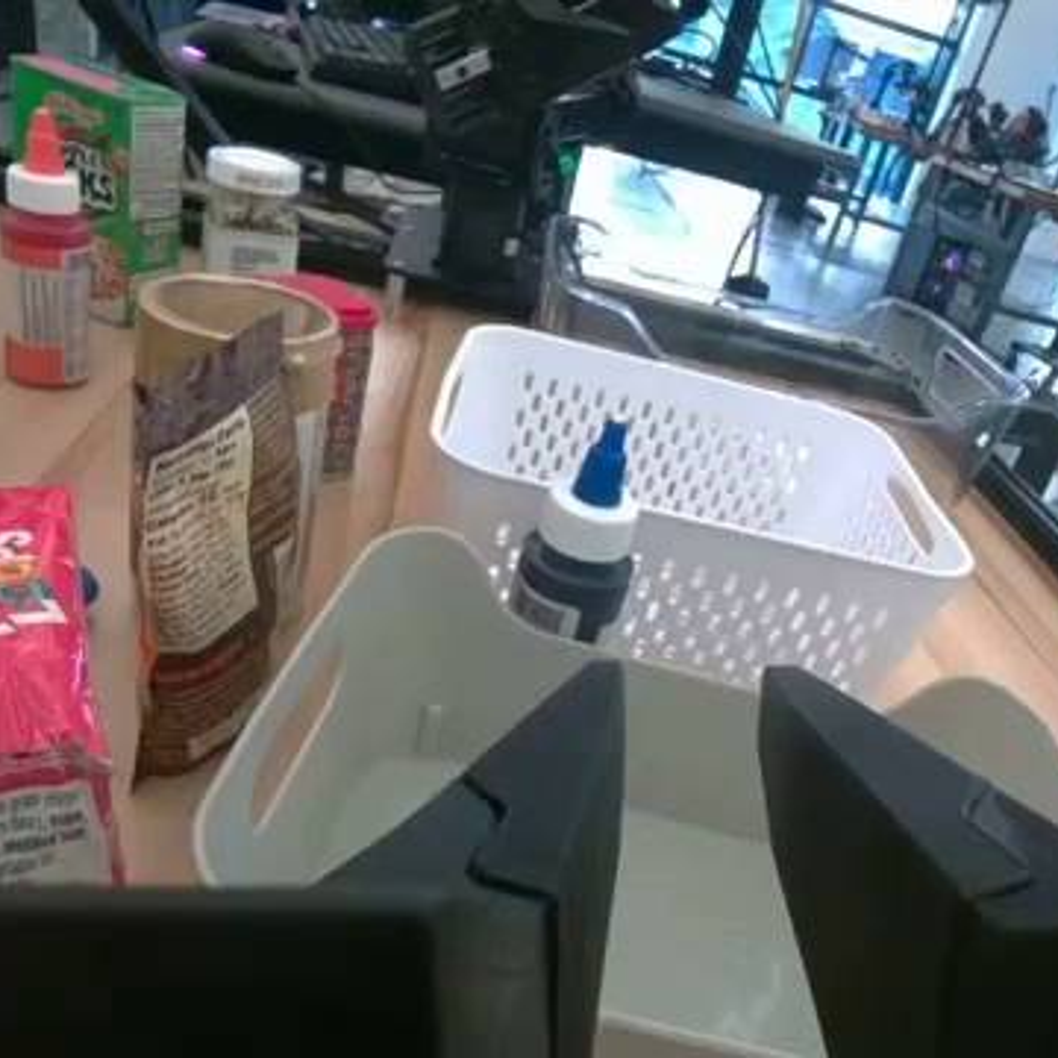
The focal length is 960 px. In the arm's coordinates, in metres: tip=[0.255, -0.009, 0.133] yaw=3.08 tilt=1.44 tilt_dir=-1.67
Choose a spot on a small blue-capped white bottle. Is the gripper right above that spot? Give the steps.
Small blue-capped white bottle: at (574, 577)
Where the gripper would land: below the image
Gap right in the image ≈ -0.004 m
Gap up in the image ≈ 0.155 m
Image right, in the arm's axes = (cos(yaw), sin(yaw)) = (cos(3.08), sin(3.08)) = (-0.998, 0.062)
Image up, in the arm's axes = (-sin(yaw), cos(yaw)) = (-0.062, -0.998)
Move = gap right × image right + gap up × image up = -0.004 × (-0.998, 0.062) + 0.155 × (-0.062, -0.998) = (-0.006, -0.155) m
Goal = tip + move = (0.255, -0.009) + (-0.006, -0.155) = (0.249, -0.164) m
Length of the move = √((-0.006)² + (-0.155)²) = 0.155 m
Lined up (within 0.02 m)? 0.155 ≥ 0.02, so no
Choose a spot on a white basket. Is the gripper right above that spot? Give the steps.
White basket: at (800, 553)
Where the gripper would land: below the image
Gap right in the image ≈ 0.068 m
Gap up in the image ≈ 0.185 m
Image right, in the arm's axes = (cos(yaw), sin(yaw)) = (cos(3.08), sin(3.08)) = (-0.998, 0.062)
Image up, in the arm's axes = (-sin(yaw), cos(yaw)) = (-0.062, -0.998)
Move = gap right × image right + gap up × image up = 0.068 × (-0.998, 0.062) + 0.185 × (-0.062, -0.998) = (-0.079, -0.180) m
Goal = tip + move = (0.255, -0.009) + (-0.079, -0.180) = (0.176, -0.189) m
Length of the move = √((-0.079)² + (-0.180)²) = 0.197 m
Lined up (within 0.02 m)? 0.197 ≥ 0.02, so no
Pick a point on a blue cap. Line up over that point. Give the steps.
Blue cap: at (606, 459)
Where the gripper would land: below the image
Gap right in the image ≈ -0.003 m
Gap up in the image ≈ 0.165 m
Image right, in the arm's axes = (cos(yaw), sin(yaw)) = (cos(3.08), sin(3.08)) = (-0.998, 0.062)
Image up, in the arm's axes = (-sin(yaw), cos(yaw)) = (-0.062, -0.998)
Move = gap right × image right + gap up × image up = -0.003 × (-0.998, 0.062) + 0.165 × (-0.062, -0.998) = (-0.007, -0.165) m
Goal = tip + move = (0.255, -0.009) + (-0.007, -0.165) = (0.248, -0.174) m
Length of the move = √((-0.007)² + (-0.165)²) = 0.165 m
Lined up before moving (within 0.02 m)? 0.165 ≥ 0.02, so no
